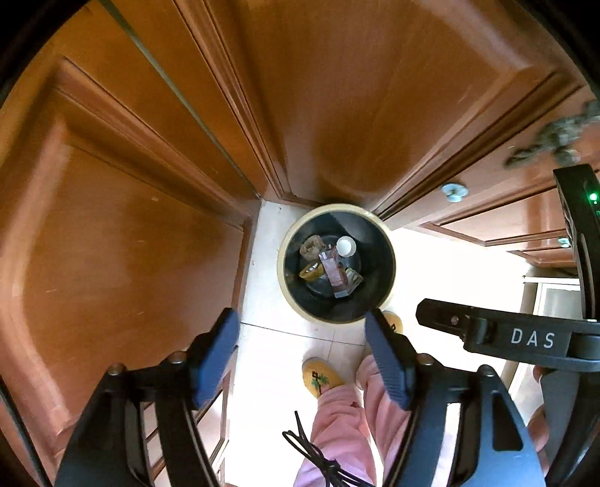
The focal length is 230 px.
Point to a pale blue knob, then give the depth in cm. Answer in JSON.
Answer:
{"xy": [455, 191], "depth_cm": 25.1}

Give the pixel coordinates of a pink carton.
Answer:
(334,272)

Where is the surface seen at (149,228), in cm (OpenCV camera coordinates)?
(-15.2, -2.6, 19.9)

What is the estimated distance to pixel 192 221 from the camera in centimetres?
29.4

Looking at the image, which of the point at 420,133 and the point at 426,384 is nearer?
the point at 426,384

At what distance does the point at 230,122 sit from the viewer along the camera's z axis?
0.770 feet

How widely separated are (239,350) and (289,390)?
21.2cm

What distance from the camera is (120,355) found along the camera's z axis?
0.155 meters

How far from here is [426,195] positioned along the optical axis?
0.955 ft

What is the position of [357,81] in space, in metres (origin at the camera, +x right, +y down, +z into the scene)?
(0.047, -0.136, 0.140)

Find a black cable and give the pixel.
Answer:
(319,457)

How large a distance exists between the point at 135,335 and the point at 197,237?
0.172 meters

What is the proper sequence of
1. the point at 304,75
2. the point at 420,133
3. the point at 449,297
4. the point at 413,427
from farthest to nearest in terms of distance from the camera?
the point at 449,297 > the point at 420,133 > the point at 304,75 > the point at 413,427

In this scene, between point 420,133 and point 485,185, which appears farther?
point 485,185

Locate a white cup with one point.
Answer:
(346,246)

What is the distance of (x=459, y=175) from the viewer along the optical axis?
0.217m

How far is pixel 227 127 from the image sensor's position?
0.244 m

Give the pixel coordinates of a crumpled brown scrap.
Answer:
(313, 245)

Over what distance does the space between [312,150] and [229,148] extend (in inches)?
4.78

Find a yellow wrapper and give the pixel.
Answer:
(311, 271)

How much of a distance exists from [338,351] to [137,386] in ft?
2.239

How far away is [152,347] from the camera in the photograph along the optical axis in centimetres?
21.6

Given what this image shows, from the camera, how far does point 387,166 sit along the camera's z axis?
10.85 inches
